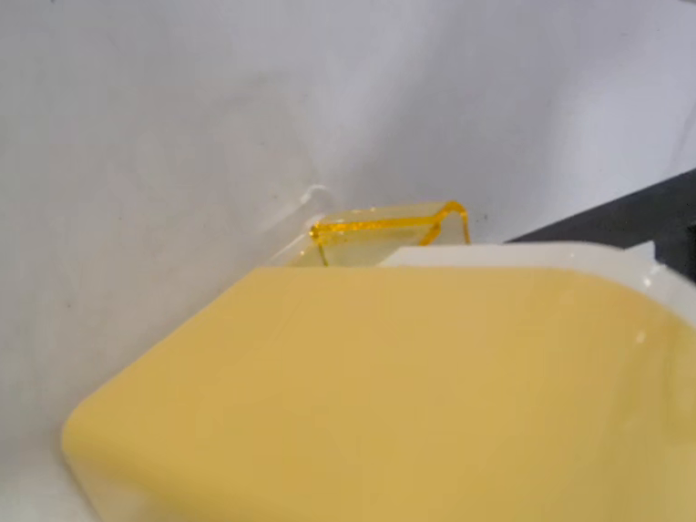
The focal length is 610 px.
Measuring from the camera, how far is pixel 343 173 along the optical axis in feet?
0.482

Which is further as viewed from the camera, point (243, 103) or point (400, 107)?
point (400, 107)

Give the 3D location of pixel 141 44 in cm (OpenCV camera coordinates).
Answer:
(-3.6, -3.4, 10.4)

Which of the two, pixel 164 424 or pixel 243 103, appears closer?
pixel 164 424

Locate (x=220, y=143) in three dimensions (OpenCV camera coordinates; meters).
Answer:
(-0.025, -0.021, 0.117)

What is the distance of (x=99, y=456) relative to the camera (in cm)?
8.4

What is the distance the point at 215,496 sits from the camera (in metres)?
0.069

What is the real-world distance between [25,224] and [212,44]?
1.92 inches

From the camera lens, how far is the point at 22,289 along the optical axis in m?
0.087

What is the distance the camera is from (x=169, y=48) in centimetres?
10.8

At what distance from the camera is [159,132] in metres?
0.107

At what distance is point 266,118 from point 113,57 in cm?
3.5

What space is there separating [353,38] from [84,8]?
69 mm

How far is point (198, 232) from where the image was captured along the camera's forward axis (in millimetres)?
113

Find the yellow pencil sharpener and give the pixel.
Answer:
(418, 447)

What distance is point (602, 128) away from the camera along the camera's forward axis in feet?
0.926

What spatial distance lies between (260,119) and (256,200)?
1.5 cm
